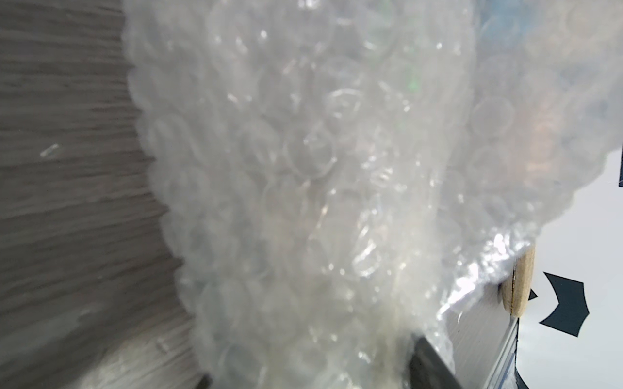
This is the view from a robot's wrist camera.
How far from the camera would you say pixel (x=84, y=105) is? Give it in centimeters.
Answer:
7.9 cm.
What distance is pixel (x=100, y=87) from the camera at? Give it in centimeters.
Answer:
8.0 cm.
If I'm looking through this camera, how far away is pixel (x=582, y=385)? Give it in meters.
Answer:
0.558 m.
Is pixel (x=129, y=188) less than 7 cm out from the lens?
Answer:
No.
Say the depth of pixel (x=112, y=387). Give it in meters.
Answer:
0.098 m.
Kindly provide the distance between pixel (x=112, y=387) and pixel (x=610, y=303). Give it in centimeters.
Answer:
68.5 cm.
